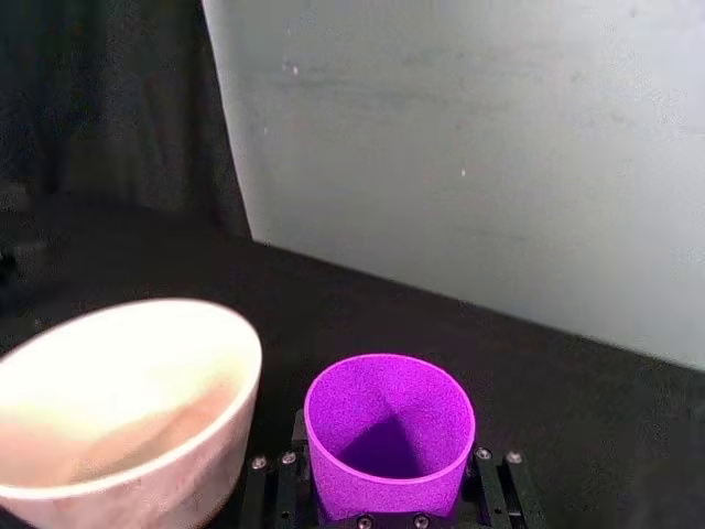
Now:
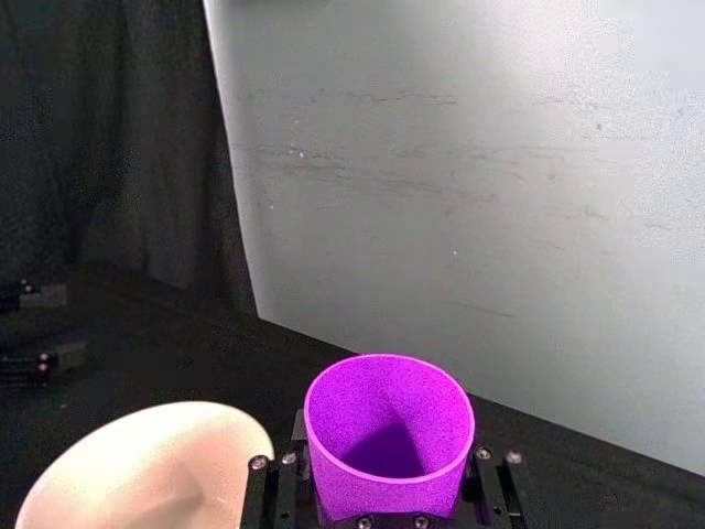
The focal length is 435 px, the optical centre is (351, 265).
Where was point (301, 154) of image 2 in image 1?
[294, 70]
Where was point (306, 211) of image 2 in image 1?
[302, 134]
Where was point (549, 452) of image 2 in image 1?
[571, 364]
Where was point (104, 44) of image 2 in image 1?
out of view
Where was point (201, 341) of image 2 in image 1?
[190, 263]
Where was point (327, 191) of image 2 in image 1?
[324, 110]
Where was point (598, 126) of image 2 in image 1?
[631, 13]
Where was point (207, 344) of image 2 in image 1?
[197, 266]
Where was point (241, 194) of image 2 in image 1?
[232, 120]
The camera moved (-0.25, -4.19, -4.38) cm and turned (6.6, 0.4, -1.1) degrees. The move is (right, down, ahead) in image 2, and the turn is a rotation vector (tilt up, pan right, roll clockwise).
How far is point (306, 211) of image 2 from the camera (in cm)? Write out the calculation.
Match in image 1: (302, 134)
Lens distortion: small
With the camera's turn undone = (302, 134) rotated by (-6.6, -0.4, 1.1) degrees = (302, 186)
Shift in y = 186 − 211 = -25 px
Pixels from centre = 186 − 265 = -79 px
Depth = (focal length × move down − pixels from centre × move ahead) / shift = (435 × (-4.19) − (-79) × (-4.38)) / (-25) = (-1822.65 − 346.02) / (-25) = -2168.67 / (-25) = 86.7 cm
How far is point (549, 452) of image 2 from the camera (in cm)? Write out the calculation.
Match in image 1: (571, 364)
Lens distortion: small
With the camera's turn undone = (571, 364) rotated by (-6.6, -0.4, 1.1) degrees = (572, 422)
Shift in y = 422 − 452 = -30 px
Pixels from centre = 422 − 265 = 157 px
Depth = (focal length × move down − pixels from centre × move ahead) / shift = (435 × (-4.19) − 157 × (-4.38)) / (-30) = (-1822.65 − (-687.66)) / (-30) = -1134.99 / (-30) = 37.8 cm
